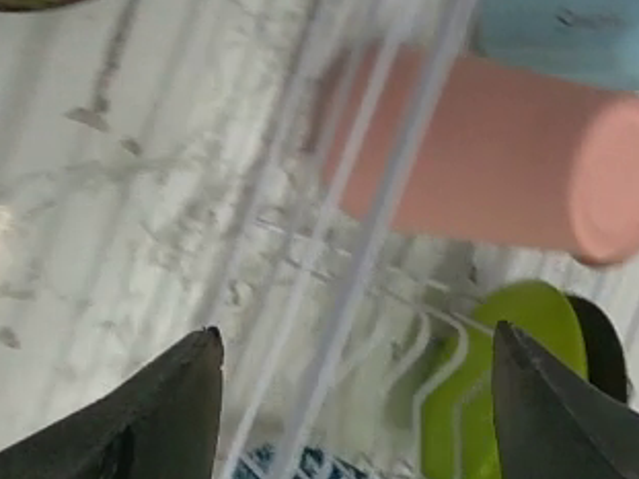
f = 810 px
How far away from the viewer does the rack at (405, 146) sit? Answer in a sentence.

From the viewpoint of this photo, the rack at (405, 146) is 0.271 meters away.

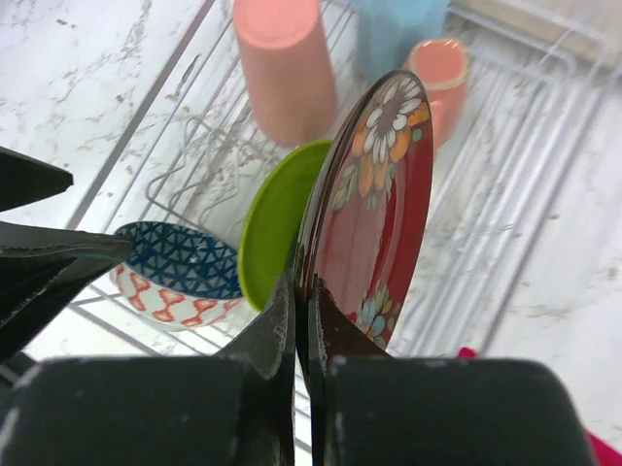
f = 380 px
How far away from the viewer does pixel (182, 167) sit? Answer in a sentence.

From the viewpoint of this photo, pixel (182, 167) is 0.403 meters away.

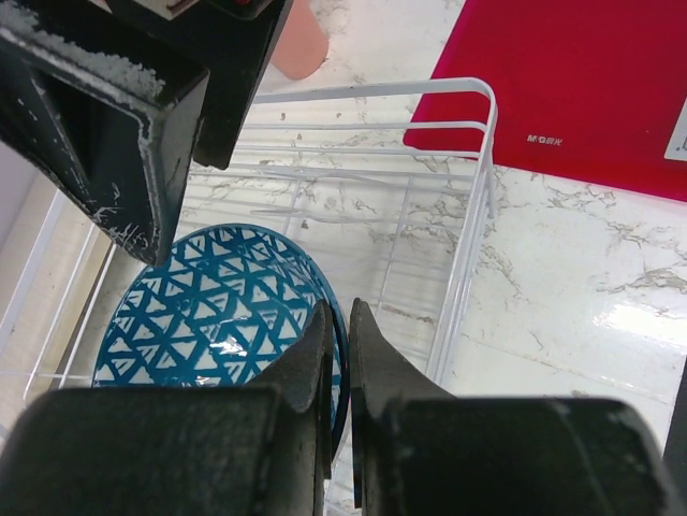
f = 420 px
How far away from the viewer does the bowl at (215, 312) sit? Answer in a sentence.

From the viewpoint of this photo, the bowl at (215, 312) is 0.197 meters away.

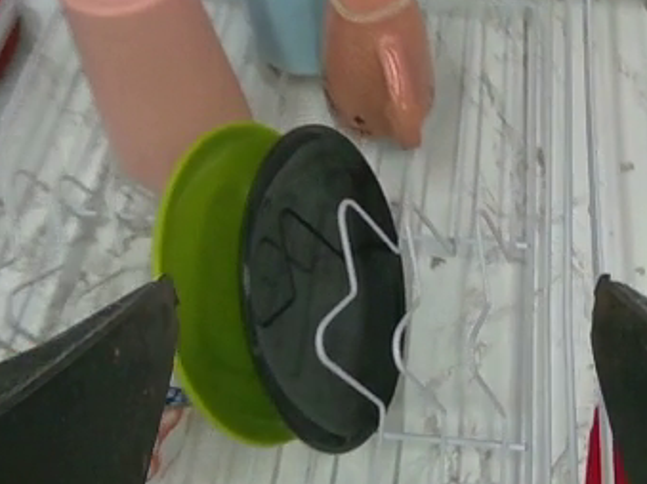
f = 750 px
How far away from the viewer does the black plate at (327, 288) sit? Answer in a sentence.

From the viewpoint of this photo, the black plate at (327, 288) is 0.342 meters away.

